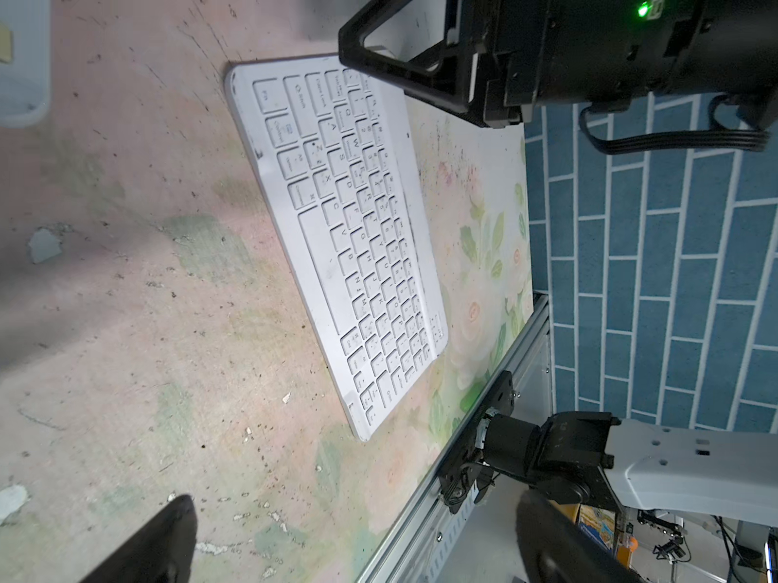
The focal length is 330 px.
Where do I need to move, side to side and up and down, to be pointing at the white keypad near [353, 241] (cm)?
left by 0.2 cm, up by 2.2 cm
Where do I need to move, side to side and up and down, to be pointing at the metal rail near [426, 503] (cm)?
right by 7.5 cm, down by 24.5 cm
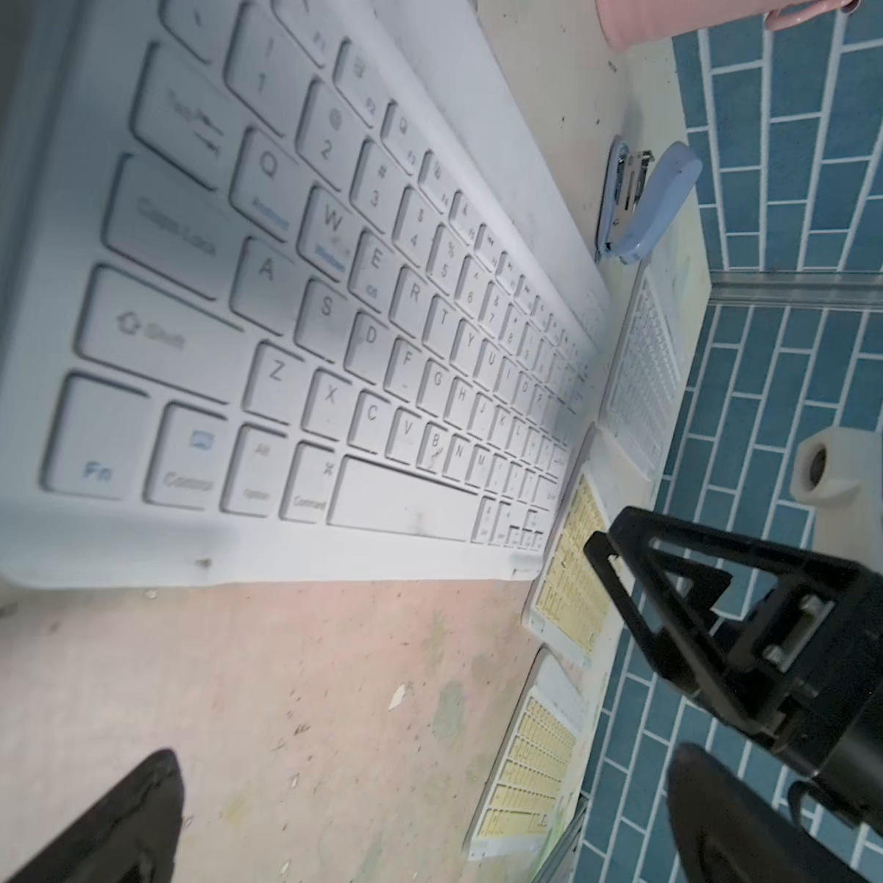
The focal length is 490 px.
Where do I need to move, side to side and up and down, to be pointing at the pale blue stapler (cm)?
right by 12.4 cm, up by 8.8 cm
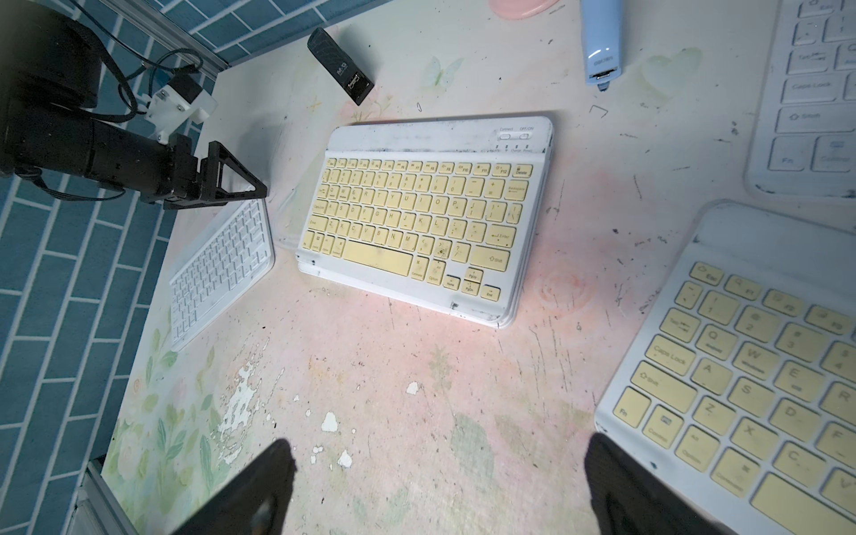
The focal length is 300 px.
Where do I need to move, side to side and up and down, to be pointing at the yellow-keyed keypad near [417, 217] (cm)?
left by 1.5 cm, up by 1.2 cm
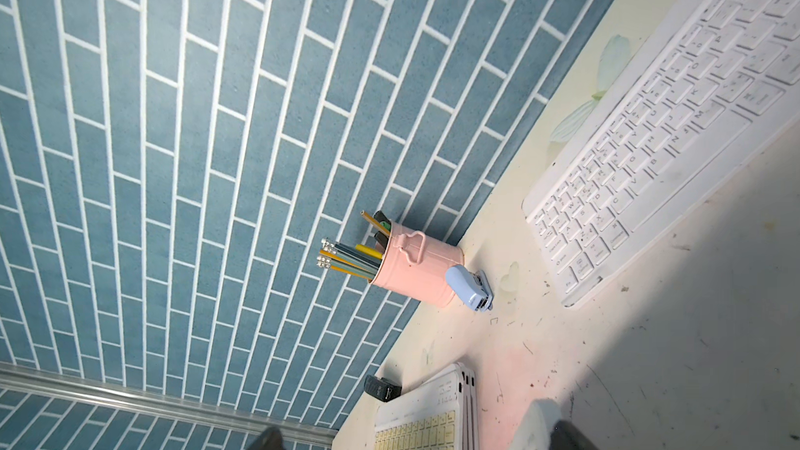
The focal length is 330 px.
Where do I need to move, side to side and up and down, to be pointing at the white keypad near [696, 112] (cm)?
right by 19.1 cm, up by 6.6 cm
